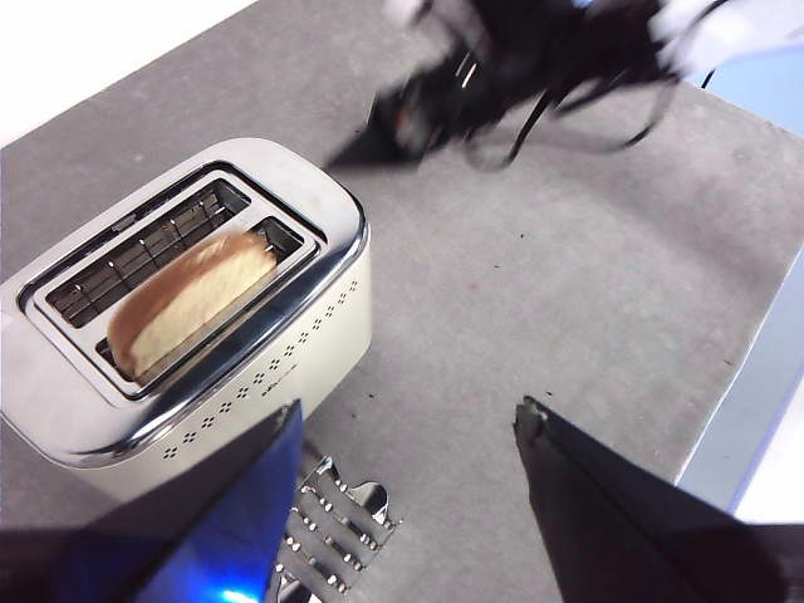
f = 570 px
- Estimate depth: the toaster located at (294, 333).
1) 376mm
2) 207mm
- 1
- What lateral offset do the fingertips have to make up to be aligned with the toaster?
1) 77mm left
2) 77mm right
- 1
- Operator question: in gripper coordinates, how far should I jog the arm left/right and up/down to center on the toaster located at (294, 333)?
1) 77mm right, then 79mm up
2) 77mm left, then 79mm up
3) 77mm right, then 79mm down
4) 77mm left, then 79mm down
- 4
